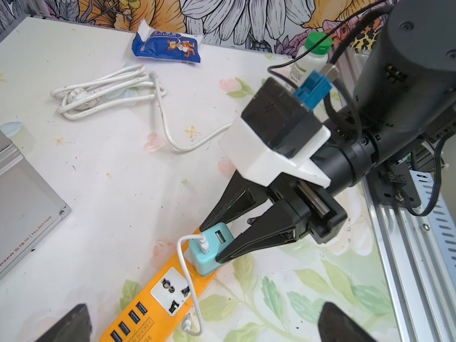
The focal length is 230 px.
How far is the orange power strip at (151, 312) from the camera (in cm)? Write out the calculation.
Physical span ≈ 5.0 cm
Endpoints: (134, 299), (173, 329)
Span in the image = sqrt((173 - 134)^2 + (329 - 299)^2) = 49 px
Distance = focal length * physical span / span in the image = 230 * 5.0 / 49 = 23.5 cm
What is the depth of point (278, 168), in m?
0.128
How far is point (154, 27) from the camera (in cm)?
59.7
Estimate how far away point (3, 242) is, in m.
0.247
